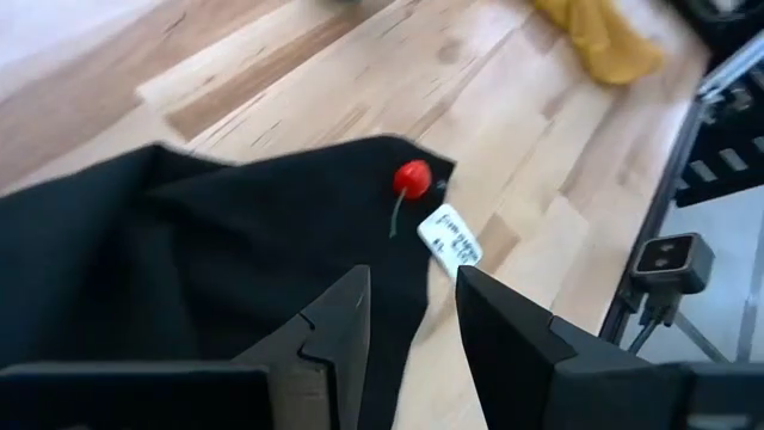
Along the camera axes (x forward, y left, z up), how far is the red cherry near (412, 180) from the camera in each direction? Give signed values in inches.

(10.4, -0.7, 1.0)

